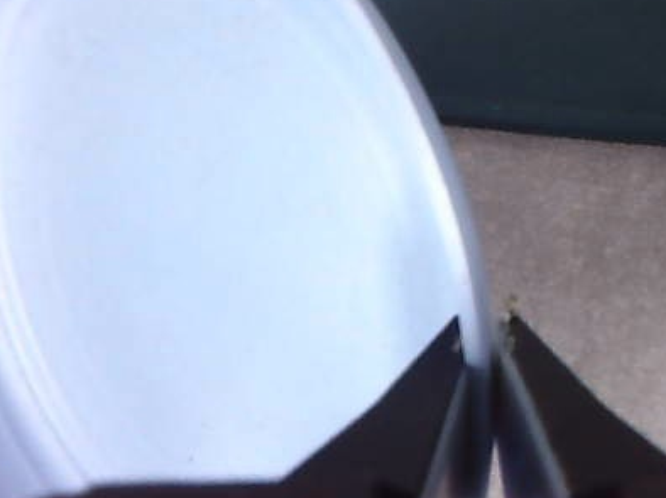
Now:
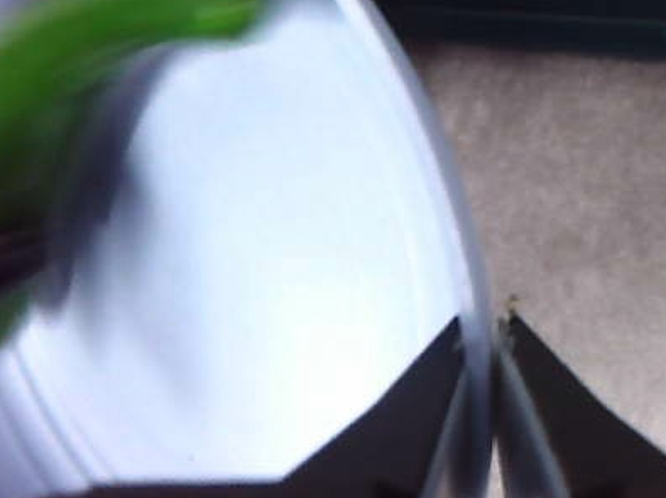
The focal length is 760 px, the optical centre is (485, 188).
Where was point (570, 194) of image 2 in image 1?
hidden
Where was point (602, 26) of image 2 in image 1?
[457, 103]
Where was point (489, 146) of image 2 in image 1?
hidden
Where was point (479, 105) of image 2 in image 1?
hidden
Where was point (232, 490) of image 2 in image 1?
on the gripper
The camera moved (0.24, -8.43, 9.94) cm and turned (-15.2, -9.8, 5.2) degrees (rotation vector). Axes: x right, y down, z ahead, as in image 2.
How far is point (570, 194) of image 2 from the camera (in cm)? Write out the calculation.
Match in image 1: hidden, so can't triangulate
Depth ≈ 24.5 cm
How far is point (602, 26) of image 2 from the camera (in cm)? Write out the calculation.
Match in image 1: (457, 103)
Lens distortion: small
With the camera's turn undone = (457, 103) rotated by (15.2, 9.8, -5.2) degrees = (573, -117)
Shift in y = -117 − 26 = -143 px
Pixels from centre = -117 − 188 = -305 px
Depth = (focal length × move down − pixels from centre × move ahead) ÷ shift = (760 × (-8.43) − (-305) × 9.94) ÷ (-143) = (-6406.8 − (-3031.7)) ÷ (-143) = -3375.1 ÷ (-143) = 23.6 cm
